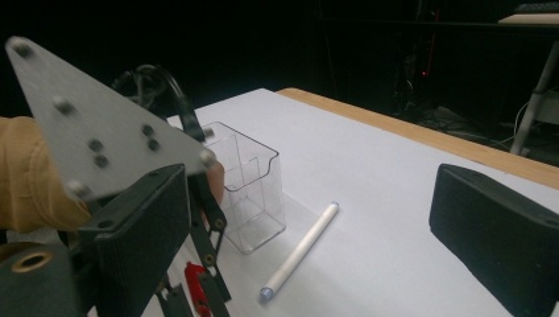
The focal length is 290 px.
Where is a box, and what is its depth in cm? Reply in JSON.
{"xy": [251, 205], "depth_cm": 28.2}
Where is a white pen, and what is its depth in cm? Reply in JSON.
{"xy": [274, 283], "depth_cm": 26.3}
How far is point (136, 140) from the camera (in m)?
0.126
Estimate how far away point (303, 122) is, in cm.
59.6
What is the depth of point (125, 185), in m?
0.123
